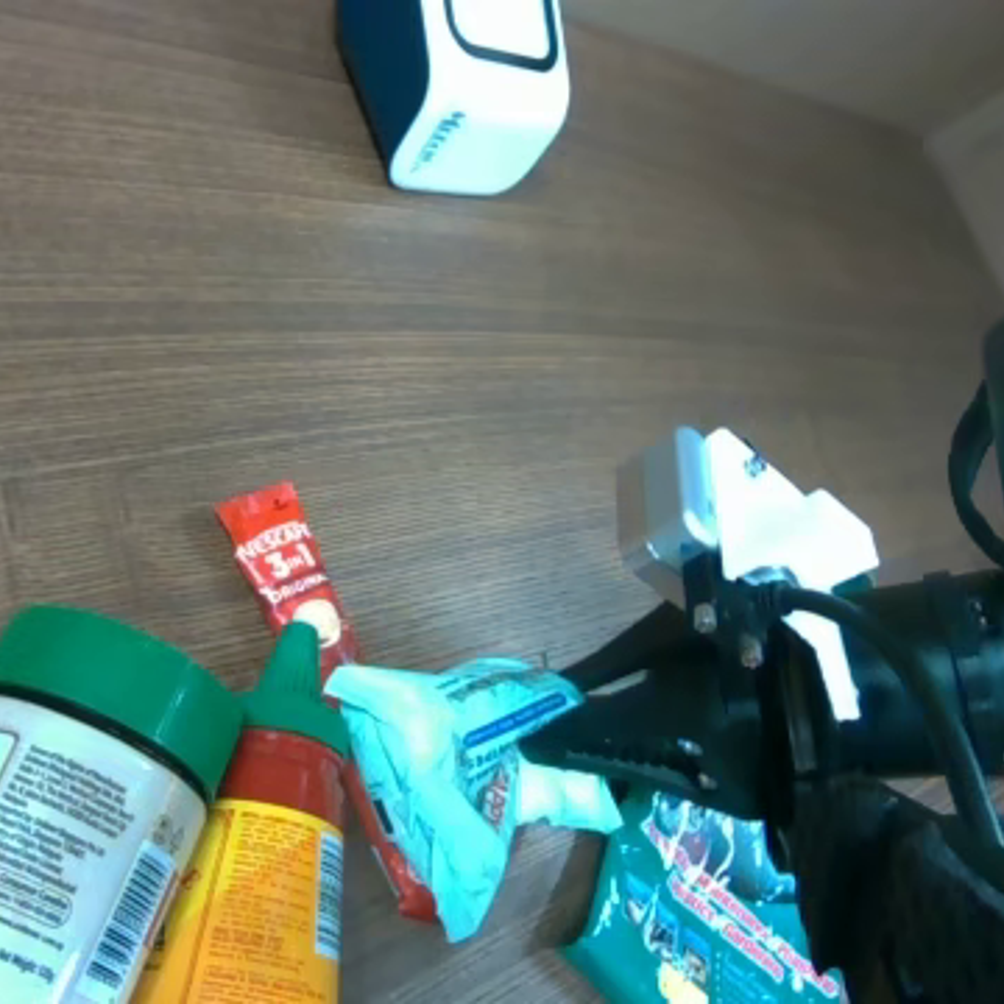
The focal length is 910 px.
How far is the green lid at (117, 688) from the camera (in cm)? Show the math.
True size ≈ 6.2 cm
Endpoints: (0, 636), (236, 741)
Apparent size = √((236 − 0)² + (741 − 636)²) = 258 px
Depth = focal length × true size / apparent size = 910 × 6.2 / 258 = 21.9 cm
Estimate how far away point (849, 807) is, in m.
0.091
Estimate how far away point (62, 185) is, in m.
0.321
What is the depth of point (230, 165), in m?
0.368
